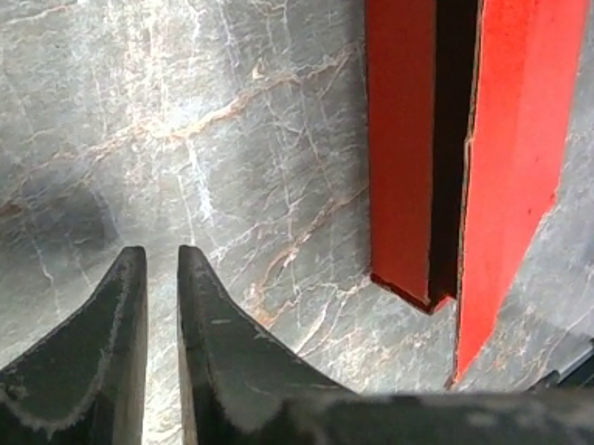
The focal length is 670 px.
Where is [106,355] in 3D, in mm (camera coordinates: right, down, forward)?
(-25, 17, 85)

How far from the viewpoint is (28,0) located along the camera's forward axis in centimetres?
11.3

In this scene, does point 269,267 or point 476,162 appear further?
point 269,267

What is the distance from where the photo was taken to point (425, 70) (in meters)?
0.18

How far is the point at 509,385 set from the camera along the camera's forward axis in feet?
1.32

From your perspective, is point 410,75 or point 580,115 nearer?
point 410,75

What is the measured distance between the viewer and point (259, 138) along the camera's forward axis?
0.571 feet

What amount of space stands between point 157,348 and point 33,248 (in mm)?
51

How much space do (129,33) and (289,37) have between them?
0.05 metres

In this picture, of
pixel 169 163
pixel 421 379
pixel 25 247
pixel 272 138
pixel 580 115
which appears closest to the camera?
pixel 25 247

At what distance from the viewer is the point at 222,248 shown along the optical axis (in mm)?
179

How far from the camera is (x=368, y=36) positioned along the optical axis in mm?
190

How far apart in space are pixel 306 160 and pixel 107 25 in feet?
0.26

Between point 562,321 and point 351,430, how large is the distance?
424 millimetres

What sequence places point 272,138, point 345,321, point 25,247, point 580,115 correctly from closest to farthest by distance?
point 25,247 < point 272,138 < point 345,321 < point 580,115

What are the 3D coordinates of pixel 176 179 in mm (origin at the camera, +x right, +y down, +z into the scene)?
(-29, -10, 157)

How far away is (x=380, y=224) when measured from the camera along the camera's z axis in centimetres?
22.5

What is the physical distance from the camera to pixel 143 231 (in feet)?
0.51

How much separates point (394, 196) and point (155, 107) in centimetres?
9.2

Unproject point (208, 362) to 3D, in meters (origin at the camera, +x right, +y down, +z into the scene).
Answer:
(-0.011, 0.018, 0.086)

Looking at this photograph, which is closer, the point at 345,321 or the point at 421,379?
the point at 345,321

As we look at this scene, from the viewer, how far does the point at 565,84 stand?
236 mm

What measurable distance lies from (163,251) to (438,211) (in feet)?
0.27
